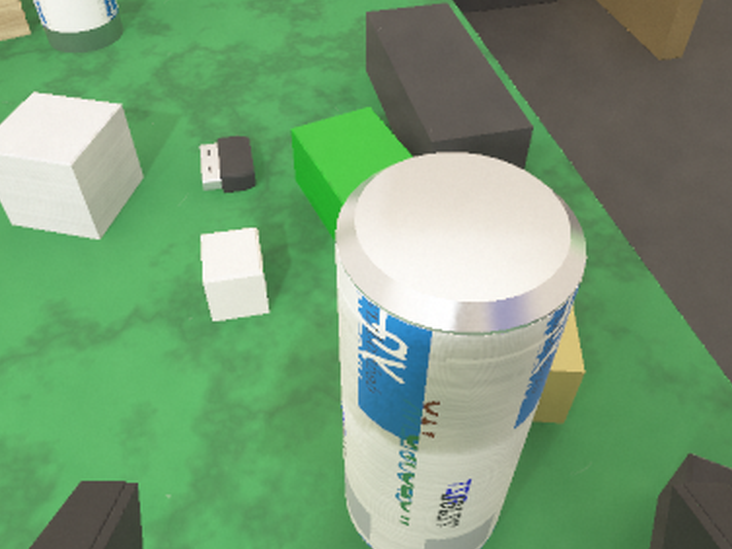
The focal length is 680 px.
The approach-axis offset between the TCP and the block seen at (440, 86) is 10.0 inches.
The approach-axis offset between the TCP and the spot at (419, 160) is 2.1 inches.
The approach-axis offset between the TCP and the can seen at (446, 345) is 0.8 inches.
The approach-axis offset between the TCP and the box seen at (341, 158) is 8.4 inches.
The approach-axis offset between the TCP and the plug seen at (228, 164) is 9.6 inches.
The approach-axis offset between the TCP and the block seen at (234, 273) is 6.3 inches.
